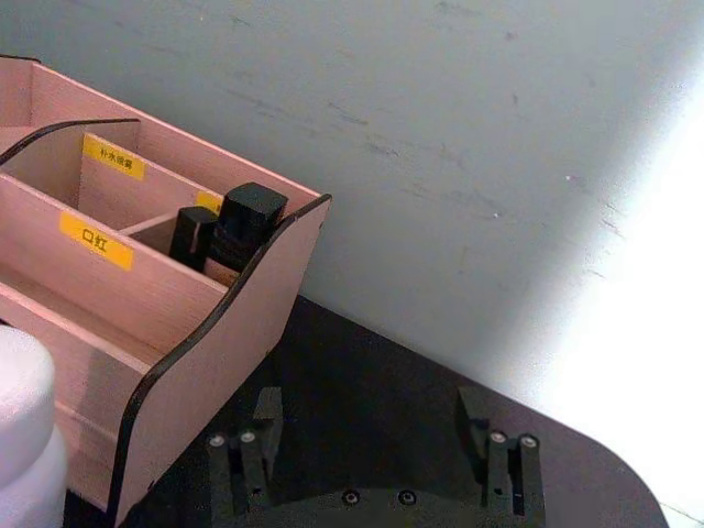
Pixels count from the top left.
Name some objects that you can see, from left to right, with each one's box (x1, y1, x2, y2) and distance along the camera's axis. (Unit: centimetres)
wooden desk organizer: [0, 56, 330, 525]; 25.4 cm
white plastic bottle: [0, 326, 67, 528]; 10.9 cm
black cosmetic bottle: [205, 183, 287, 286]; 22.9 cm

